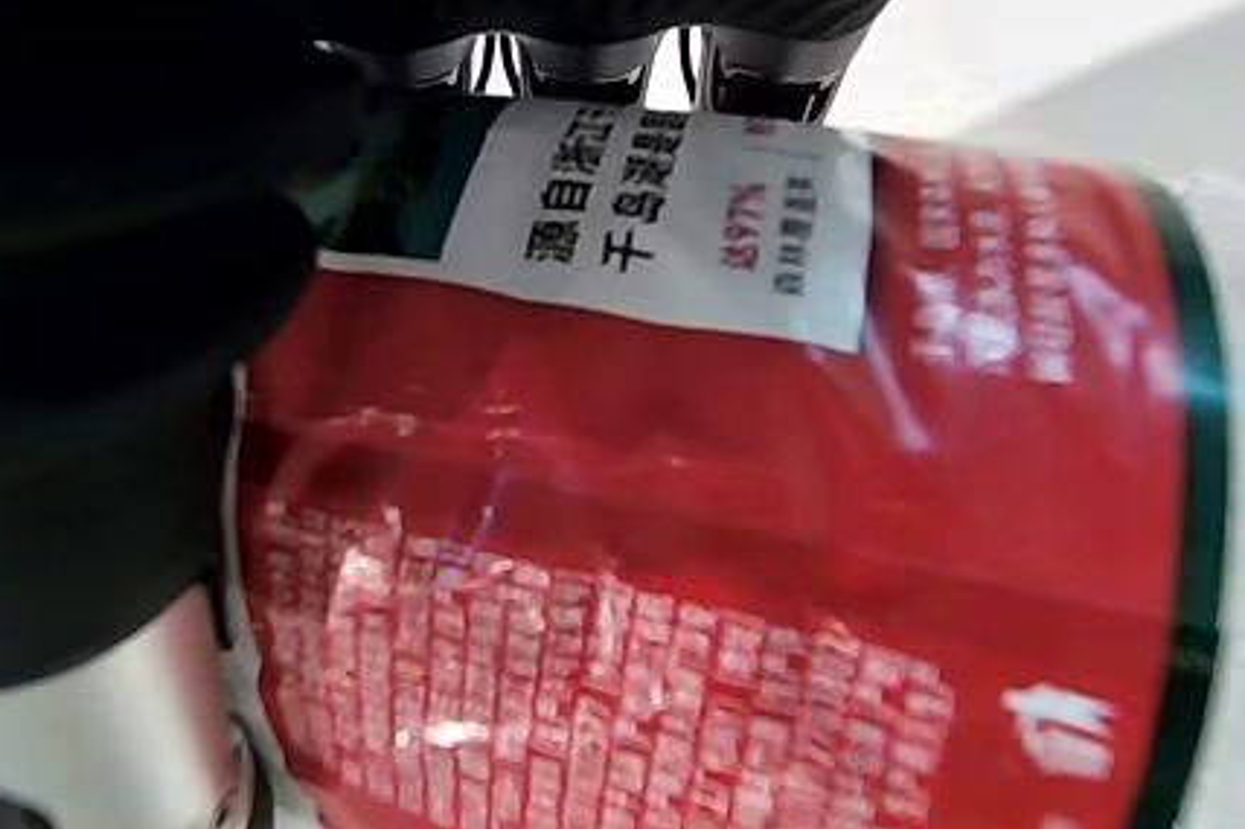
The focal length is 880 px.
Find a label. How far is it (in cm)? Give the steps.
Pixel: (743, 658)
Opposite edges: (242, 568), (1217, 568)
Apparent size = 1217 − 242 = 975 px
True size ≈ 7.8 cm
Distance from the camera = focal length × true size / apparent size = 880 × 7.8 / 975 = 7.0 cm
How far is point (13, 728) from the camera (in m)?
0.067
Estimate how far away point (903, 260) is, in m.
0.076
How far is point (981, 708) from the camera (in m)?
0.067
